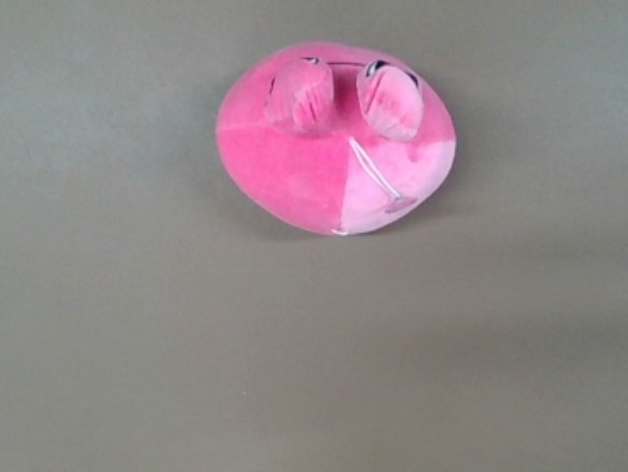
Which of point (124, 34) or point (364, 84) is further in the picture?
point (124, 34)

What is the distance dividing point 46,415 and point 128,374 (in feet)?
0.307

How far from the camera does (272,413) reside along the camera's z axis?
2.084 feet

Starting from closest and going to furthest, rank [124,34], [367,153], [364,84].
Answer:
[364,84], [367,153], [124,34]

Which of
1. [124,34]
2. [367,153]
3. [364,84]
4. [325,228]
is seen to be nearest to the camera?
[364,84]

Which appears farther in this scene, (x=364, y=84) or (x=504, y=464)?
(x=504, y=464)

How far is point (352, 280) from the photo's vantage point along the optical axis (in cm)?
62.0

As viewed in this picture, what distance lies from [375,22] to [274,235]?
21.1cm

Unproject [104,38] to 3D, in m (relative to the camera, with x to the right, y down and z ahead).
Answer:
(-0.188, -0.176, 0.601)

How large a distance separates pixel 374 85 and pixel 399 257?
226mm

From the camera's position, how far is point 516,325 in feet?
2.039

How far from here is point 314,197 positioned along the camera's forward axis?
495 mm

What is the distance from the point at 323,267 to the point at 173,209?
0.149 meters

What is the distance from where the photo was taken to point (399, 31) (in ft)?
1.955

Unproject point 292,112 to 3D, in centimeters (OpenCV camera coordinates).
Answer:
(-1.3, -7.8, 42.6)

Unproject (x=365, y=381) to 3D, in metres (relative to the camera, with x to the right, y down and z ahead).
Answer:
(0.050, 0.141, 0.630)

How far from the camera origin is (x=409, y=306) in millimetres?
622

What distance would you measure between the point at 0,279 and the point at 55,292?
53 mm

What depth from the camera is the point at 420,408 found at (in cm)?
63.2

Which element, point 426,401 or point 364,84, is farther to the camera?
point 426,401

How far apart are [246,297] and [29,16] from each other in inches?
12.56

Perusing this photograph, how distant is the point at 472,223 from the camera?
61.2 centimetres

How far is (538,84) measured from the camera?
598mm
